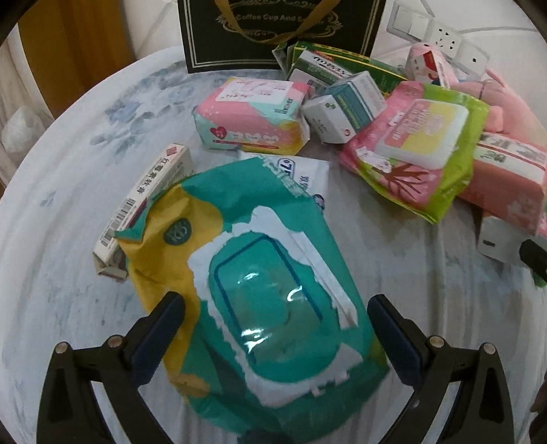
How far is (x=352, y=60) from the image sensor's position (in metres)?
0.206

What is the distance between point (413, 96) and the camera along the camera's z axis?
15.9 centimetres

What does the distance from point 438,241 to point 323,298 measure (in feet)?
0.443

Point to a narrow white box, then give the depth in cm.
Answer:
(141, 204), 12.5 cm

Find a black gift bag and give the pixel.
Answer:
(275, 28)

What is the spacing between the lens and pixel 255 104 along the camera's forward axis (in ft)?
0.484

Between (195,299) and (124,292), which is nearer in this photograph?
(195,299)

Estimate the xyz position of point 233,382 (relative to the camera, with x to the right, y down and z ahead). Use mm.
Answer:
(-19, 75, 82)

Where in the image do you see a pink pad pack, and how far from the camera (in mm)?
[253, 114], 146 mm

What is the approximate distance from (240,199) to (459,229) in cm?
20.5

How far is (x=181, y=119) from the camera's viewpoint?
0.682 feet

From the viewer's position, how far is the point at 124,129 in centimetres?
20.3

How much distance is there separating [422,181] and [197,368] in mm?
165

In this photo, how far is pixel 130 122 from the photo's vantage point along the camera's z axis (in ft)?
0.690

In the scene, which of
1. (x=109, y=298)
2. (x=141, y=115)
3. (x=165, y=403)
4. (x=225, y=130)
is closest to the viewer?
(x=165, y=403)

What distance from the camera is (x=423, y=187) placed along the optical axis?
0.113 m

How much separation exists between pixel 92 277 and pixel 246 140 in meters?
0.162

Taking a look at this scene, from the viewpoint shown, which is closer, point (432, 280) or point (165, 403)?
point (165, 403)

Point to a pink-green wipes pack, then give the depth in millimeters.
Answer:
(415, 146), 131 millimeters

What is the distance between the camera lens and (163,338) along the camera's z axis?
0.077 m

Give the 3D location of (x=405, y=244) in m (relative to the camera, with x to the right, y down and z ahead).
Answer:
(0.102, 0.017, 0.148)
